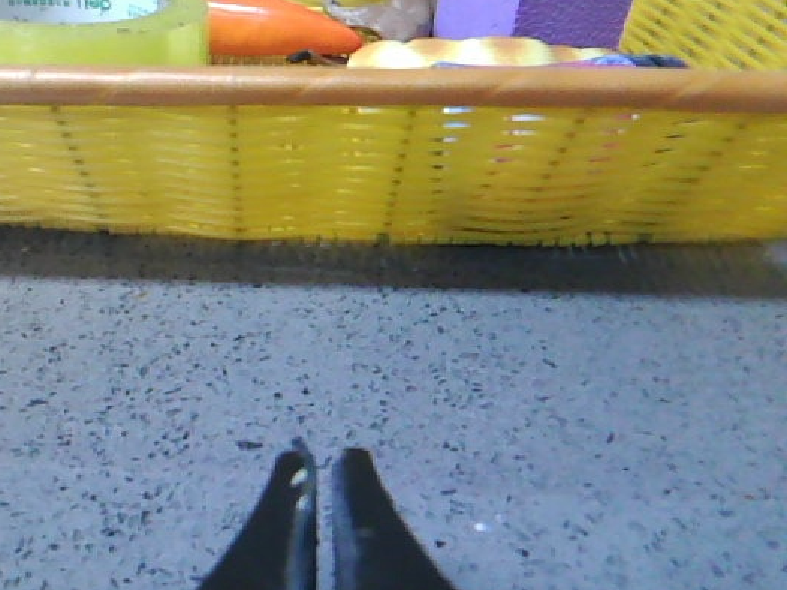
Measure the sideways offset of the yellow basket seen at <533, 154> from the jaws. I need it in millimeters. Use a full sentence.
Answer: Taken left-right from the claw, the yellow basket seen at <533, 154> is located 59 millimeters right.
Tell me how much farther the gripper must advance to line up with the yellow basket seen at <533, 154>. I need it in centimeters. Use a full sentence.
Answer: Along the gripper's pointing direction, the yellow basket seen at <533, 154> lies ahead of the fingertips by 9.8 centimeters.
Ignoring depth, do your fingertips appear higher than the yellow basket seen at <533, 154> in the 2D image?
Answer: No.
